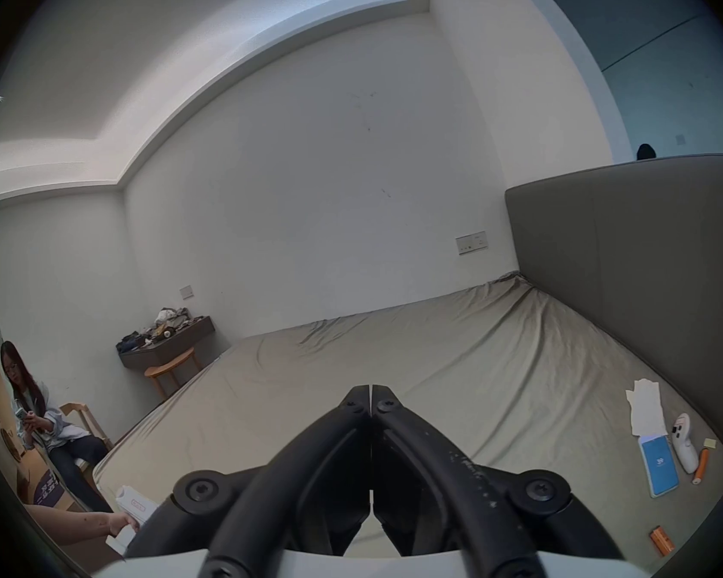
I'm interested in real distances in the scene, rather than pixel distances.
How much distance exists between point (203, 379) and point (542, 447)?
154.2 centimetres

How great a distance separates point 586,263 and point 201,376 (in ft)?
6.294

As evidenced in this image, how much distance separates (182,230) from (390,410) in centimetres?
219.3

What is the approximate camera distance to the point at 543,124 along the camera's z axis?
0.586 m

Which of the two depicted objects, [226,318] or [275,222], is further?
[226,318]

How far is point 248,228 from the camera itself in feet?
4.896

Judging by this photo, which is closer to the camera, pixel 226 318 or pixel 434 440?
pixel 434 440

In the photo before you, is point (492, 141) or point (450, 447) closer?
point (450, 447)

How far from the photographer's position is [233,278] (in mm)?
1624

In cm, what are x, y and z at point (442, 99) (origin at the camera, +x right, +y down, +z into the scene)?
(44.4, -107.4, 105.2)

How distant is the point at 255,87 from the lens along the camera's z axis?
1.200 metres

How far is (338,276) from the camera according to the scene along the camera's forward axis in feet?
4.808

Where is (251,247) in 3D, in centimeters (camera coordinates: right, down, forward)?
(-74.2, -27.1, 152.7)

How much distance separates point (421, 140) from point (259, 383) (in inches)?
58.37

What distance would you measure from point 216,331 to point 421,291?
166.2 cm

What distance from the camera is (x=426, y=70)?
100.6cm

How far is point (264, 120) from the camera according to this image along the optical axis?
4.151ft

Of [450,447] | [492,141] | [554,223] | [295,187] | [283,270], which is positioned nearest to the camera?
[450,447]

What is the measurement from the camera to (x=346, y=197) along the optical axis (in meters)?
1.323

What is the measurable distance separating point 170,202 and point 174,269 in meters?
0.584

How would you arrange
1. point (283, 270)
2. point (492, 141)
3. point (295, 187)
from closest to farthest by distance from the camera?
point (492, 141) → point (295, 187) → point (283, 270)

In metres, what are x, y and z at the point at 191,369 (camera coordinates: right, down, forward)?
(-1.261, 0.596, 1.469)

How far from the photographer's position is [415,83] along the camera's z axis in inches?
41.30
